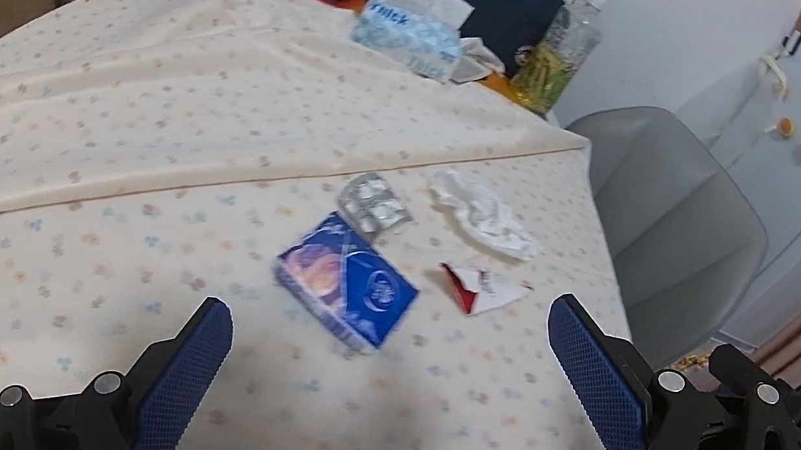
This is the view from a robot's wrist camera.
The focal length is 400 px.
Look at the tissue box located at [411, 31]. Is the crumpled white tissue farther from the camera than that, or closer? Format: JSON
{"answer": "closer"}
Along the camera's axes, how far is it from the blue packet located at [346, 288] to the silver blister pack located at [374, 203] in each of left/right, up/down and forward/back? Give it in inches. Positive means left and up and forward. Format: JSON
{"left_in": -0.5, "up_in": 1.8, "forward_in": 2.0}
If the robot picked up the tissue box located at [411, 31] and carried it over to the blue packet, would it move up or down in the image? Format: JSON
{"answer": "down"}
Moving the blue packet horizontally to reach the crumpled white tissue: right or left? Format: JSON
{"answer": "right"}
